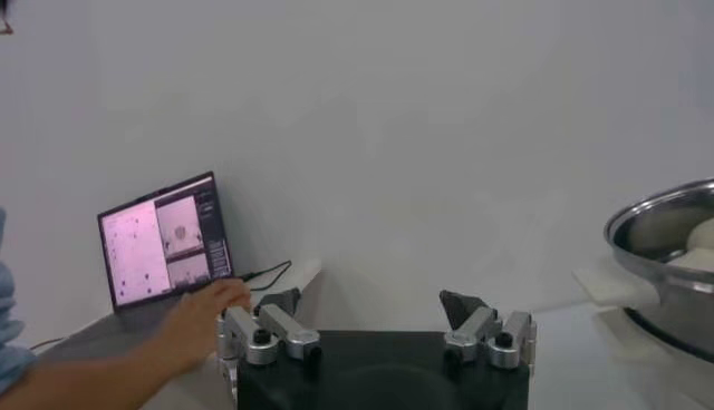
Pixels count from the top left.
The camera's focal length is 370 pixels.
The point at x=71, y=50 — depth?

I'd estimate 873 mm.

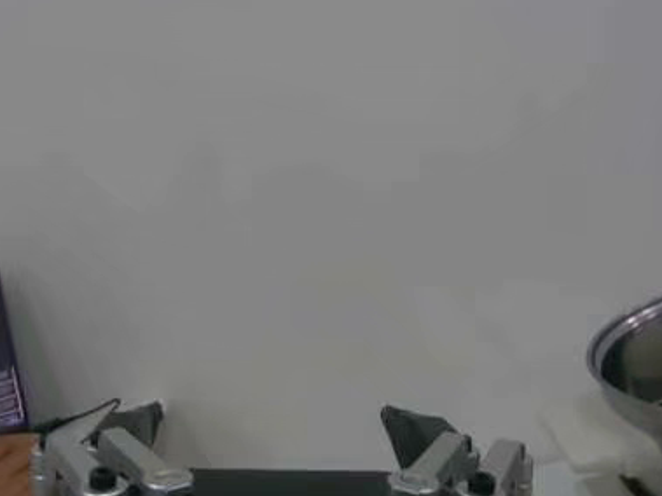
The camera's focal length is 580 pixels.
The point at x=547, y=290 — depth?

I'd estimate 691 mm.

